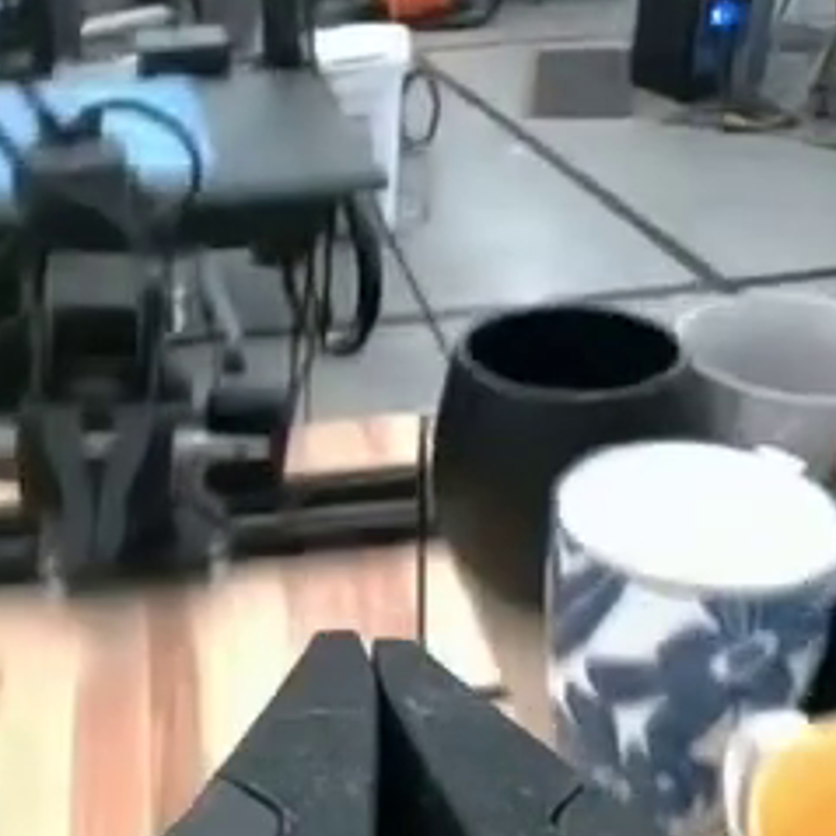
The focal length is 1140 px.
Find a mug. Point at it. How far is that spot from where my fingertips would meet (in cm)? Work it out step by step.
Where the fingertips would meet: at (372, 688), depth ≈ 10.9 cm
Mug: at (694, 526), depth ≈ 33.8 cm
Ahead = object depth - fingertip depth = 33.8 - 10.9 = 22.9 cm
Right of the fingertips ≈ 11.8 cm
Down from the fingertips ≈ -0.9 cm
Straight-line distance = √(ahead² + right² + down²) = √(22.9² + 11.8² + (-0.9)²) = 25.8 cm
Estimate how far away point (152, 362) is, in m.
0.554
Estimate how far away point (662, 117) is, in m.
4.889
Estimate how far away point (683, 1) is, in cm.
492.0
